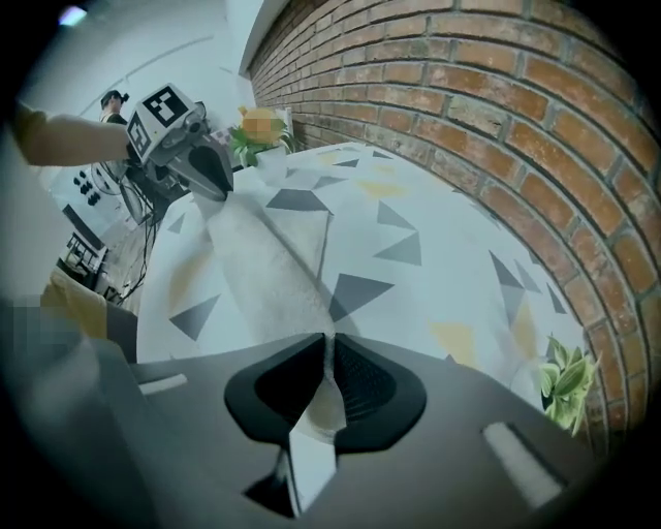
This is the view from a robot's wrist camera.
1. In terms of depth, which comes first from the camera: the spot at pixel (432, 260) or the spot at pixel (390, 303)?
Should be the spot at pixel (390, 303).
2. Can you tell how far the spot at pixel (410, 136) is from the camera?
It's 293 mm away.
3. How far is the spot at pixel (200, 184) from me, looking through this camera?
Depth: 172 mm.
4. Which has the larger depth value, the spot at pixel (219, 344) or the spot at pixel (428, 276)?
The spot at pixel (428, 276) is more distant.
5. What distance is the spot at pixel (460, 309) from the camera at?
About 132 mm.
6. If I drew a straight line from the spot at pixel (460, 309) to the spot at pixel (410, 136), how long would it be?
approx 384 mm
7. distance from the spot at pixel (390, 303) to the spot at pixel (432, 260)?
roughly 80 mm
